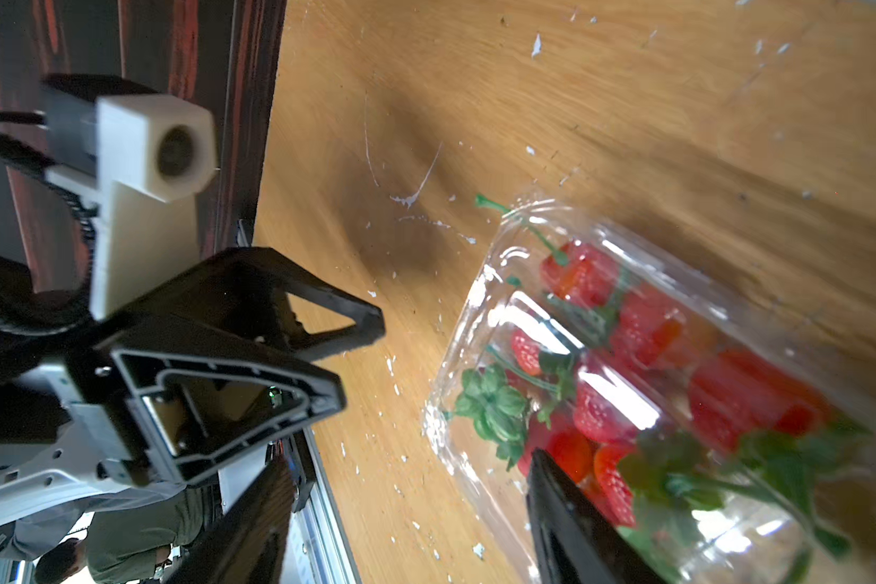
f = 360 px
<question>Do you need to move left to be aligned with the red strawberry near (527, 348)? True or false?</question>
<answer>false</answer>
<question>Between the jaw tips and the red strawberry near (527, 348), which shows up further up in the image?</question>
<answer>the red strawberry near (527, 348)</answer>
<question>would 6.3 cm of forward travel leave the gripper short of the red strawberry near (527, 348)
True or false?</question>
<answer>false</answer>
